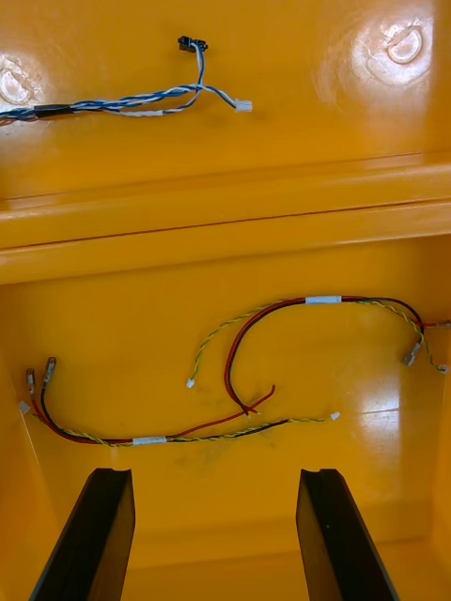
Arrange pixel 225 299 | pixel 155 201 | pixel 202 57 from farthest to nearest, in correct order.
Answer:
pixel 225 299 > pixel 202 57 > pixel 155 201

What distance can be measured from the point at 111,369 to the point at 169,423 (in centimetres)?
5.8

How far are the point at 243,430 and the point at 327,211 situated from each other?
0.172 meters

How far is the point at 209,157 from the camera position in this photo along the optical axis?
0.208 metres

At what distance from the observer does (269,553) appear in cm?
30.7

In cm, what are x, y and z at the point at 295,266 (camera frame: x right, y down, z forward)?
(4.8, -2.1, 22.9)

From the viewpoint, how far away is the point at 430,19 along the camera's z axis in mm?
192

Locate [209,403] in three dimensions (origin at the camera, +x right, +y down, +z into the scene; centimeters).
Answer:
(-0.5, 7.2, 25.8)

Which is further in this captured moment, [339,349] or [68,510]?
[68,510]

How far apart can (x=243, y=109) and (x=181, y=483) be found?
256 millimetres

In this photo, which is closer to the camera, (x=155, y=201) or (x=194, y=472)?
(x=155, y=201)

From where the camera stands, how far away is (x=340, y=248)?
0.227 m

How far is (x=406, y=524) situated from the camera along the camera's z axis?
0.303m

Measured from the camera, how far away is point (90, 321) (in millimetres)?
235

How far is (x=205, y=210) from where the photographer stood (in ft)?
0.512

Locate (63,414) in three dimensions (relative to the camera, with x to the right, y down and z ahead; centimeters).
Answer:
(-10.7, 7.9, 25.5)

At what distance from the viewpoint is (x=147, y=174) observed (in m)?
0.209

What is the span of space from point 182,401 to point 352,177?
17.7 cm

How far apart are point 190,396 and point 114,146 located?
16.5 centimetres

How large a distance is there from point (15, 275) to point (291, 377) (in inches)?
7.05

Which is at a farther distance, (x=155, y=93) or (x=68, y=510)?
(x=68, y=510)

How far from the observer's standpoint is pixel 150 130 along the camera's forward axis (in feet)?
0.663

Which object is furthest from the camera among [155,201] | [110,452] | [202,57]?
[110,452]
